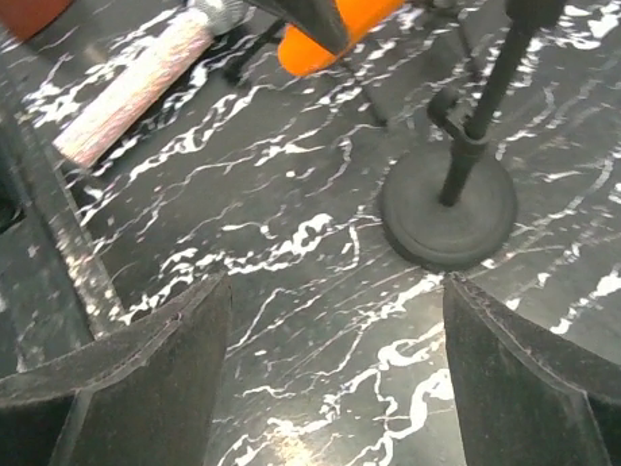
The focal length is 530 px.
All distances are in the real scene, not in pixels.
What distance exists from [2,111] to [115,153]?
0.165m

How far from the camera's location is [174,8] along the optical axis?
59.5cm

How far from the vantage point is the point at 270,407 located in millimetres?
435

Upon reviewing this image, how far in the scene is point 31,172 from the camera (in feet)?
1.861

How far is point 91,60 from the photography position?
0.596 meters

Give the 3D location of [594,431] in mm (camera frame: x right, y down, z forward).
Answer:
(33, 23, 60)

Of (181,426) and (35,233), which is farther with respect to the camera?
(35,233)

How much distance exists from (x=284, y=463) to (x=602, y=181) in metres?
0.350

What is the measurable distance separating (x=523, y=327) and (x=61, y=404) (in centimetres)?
7.9

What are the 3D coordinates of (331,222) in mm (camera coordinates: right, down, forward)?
(19, -10, 475)

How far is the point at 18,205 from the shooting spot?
552 mm

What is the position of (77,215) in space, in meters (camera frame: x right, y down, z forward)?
(-0.230, -0.018, 0.535)

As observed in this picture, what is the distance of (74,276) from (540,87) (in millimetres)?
473

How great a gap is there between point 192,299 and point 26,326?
45.9 centimetres

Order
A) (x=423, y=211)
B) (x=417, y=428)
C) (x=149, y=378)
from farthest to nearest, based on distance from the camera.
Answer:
(x=423, y=211) > (x=417, y=428) > (x=149, y=378)

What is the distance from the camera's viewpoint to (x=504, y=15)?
50.4 cm

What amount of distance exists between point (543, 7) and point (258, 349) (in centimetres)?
34.7

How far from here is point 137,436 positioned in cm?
8.4

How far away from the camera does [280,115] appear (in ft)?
1.711

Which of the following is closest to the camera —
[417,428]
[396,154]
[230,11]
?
[417,428]

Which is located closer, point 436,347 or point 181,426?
point 181,426

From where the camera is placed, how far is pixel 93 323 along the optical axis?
0.498 m

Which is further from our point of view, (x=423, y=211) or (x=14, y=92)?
(x=14, y=92)
